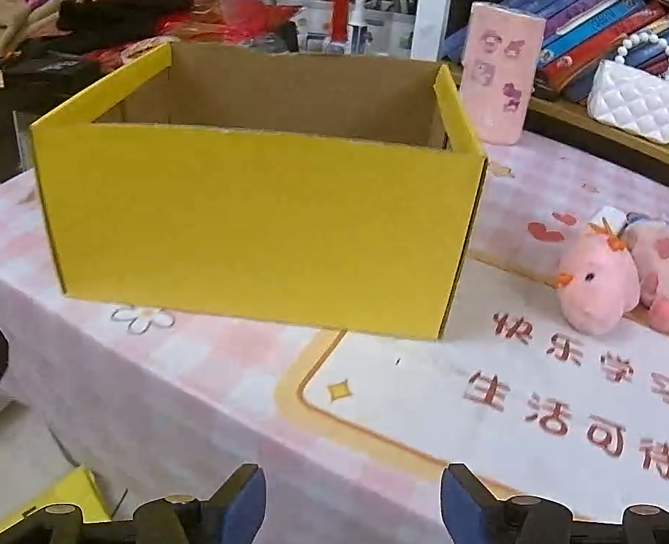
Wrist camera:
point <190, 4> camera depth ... 828 mm
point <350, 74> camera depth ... 434 mm
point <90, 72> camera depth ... 650 mm
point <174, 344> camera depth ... 298 mm
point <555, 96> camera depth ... 697 mm
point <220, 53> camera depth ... 431 mm
